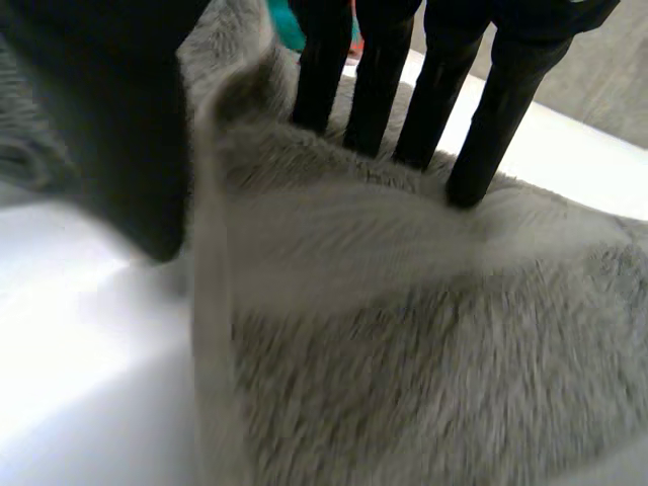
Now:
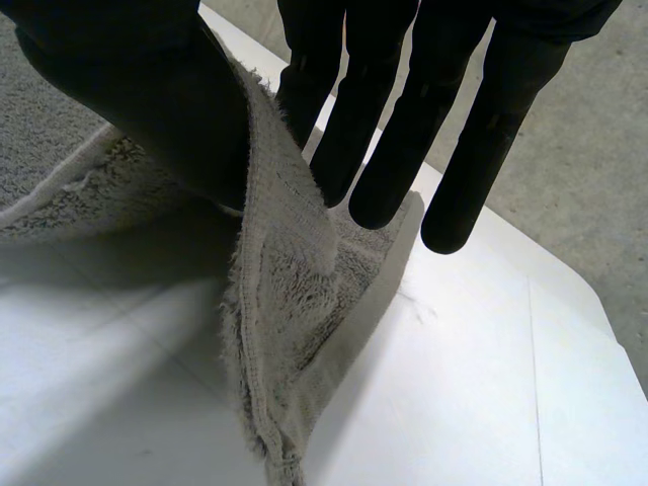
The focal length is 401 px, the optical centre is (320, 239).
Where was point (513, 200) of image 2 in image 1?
out of view
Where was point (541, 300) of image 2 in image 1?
out of view
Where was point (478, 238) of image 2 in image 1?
out of view
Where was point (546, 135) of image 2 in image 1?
out of view
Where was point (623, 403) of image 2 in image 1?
out of view
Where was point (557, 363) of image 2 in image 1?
out of view
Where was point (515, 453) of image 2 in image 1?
out of view
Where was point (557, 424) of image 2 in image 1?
out of view
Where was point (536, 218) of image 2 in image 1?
out of view
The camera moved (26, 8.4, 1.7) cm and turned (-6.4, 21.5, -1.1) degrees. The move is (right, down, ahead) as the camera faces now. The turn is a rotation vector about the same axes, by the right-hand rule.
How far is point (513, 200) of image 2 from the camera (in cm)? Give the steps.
In image 1: out of view, so can't triangulate
Depth ≈ 61.5 cm
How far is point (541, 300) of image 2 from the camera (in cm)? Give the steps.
In image 1: out of view, so can't triangulate
Depth ≈ 41.6 cm
